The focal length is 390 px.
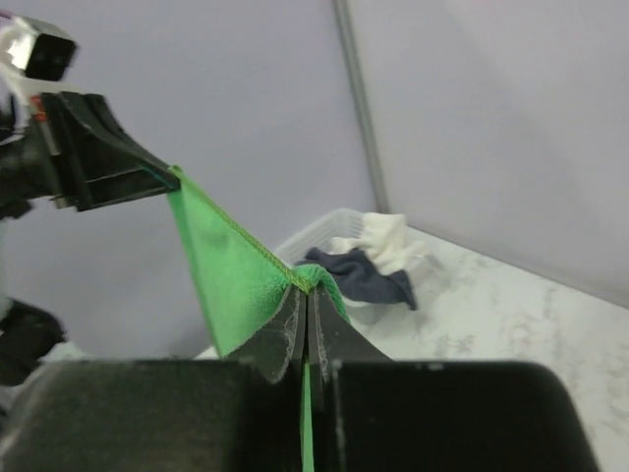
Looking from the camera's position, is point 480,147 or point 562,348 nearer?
point 562,348

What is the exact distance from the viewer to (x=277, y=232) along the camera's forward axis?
1.02 meters

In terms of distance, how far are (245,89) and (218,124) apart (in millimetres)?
97

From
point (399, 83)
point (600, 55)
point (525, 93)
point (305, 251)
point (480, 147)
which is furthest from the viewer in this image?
point (305, 251)

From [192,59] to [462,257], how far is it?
0.75 meters

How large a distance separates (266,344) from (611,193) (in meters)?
0.76

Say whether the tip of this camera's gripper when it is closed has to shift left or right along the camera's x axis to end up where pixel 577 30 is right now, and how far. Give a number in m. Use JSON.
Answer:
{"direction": "right", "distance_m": 0.394}

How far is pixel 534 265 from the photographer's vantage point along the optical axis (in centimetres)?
84.0

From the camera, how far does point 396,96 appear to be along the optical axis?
91.7 cm

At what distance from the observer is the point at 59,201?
0.32 metres

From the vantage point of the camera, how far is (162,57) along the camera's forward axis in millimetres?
740

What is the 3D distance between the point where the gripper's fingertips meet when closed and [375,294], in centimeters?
62.3

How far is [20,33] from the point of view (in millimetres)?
306

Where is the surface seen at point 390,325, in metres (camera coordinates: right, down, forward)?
(0.168, 0.192, 0.827)

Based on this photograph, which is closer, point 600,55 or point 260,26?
point 600,55

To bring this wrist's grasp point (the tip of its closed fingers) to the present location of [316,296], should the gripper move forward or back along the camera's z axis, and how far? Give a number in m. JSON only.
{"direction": "back", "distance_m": 0.022}

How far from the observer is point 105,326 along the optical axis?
0.84 metres

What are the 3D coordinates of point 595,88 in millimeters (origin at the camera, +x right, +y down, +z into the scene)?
(432, -226, 581)

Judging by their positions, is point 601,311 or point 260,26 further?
point 260,26

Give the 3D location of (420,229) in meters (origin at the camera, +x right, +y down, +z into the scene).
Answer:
(0.304, -0.021, 1.089)

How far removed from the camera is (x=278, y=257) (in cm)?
99.7

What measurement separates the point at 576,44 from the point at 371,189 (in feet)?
2.11

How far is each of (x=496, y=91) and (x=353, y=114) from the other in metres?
0.40

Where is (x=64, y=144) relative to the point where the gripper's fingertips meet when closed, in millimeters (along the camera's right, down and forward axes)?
(-206, -99, 169)

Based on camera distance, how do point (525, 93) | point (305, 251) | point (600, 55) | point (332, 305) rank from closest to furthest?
point (332, 305), point (600, 55), point (525, 93), point (305, 251)

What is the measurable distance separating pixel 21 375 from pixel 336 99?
85.1cm

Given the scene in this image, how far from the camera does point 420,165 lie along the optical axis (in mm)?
974
